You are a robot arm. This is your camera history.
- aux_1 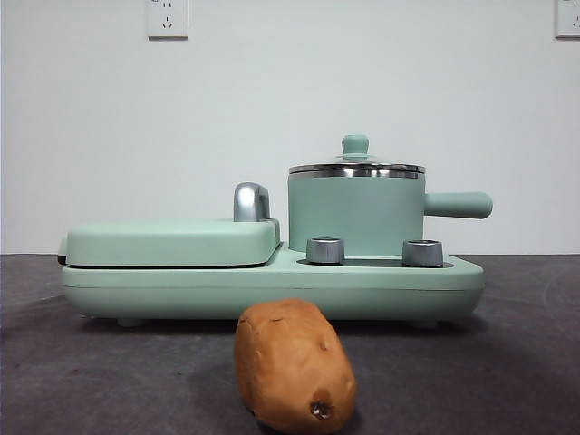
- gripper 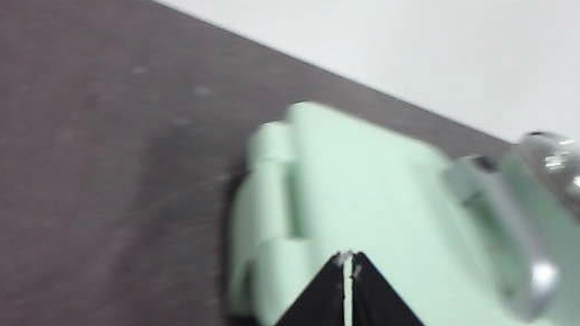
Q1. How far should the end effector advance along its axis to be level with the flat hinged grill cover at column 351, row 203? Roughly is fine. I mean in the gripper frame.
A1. 20 centimetres

